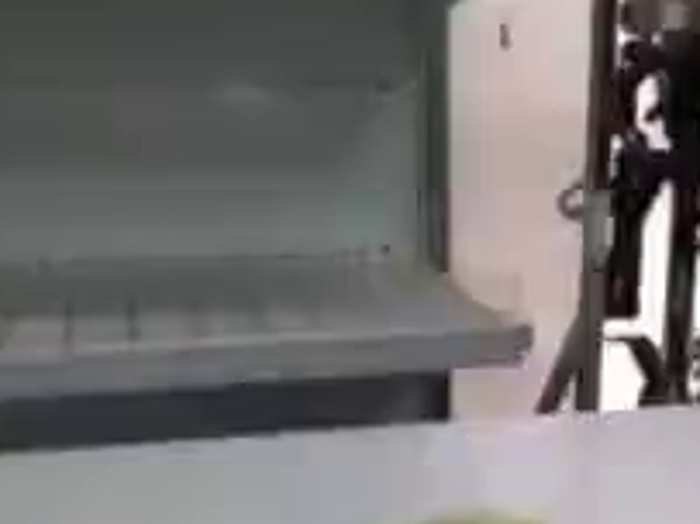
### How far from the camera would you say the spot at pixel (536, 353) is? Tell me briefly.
105.7 centimeters or so.

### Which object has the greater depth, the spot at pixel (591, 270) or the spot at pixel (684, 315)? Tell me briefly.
The spot at pixel (684, 315) lies farther out.

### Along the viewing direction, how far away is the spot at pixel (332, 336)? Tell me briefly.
It's about 104.7 centimeters away.

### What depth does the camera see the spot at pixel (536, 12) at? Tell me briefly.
It's about 114.7 centimeters away.

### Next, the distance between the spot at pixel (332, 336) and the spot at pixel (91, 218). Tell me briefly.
It comes to 40.9 centimeters.

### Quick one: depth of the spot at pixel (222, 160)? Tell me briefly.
Estimated at 135.0 centimeters.

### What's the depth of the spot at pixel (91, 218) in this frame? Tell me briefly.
Maybe 132.6 centimeters.

